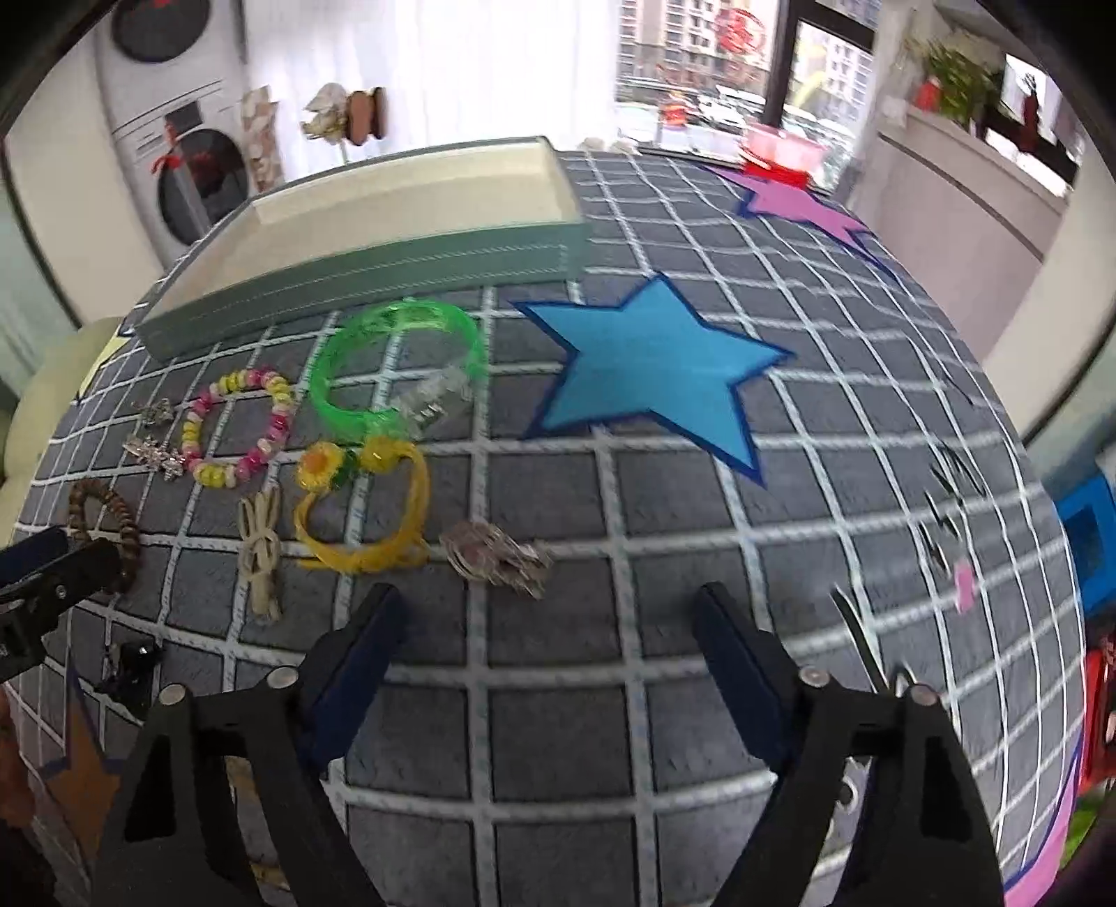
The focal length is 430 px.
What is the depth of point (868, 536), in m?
0.128
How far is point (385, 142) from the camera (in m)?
1.303
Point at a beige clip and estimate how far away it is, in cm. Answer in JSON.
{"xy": [262, 552], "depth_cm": 12.4}
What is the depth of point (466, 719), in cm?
10.1
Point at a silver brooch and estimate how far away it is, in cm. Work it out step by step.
Pixel: (499, 555)
Endpoints: (440, 540), (548, 571)
Span in pixels = sqrt((548 - 440)^2 + (571 - 540)^2) = 112 px
True span ≈ 3.5 cm
Distance from the camera = focal length * true span / span in pixels = 430 * 3.5 / 112 = 13.4 cm
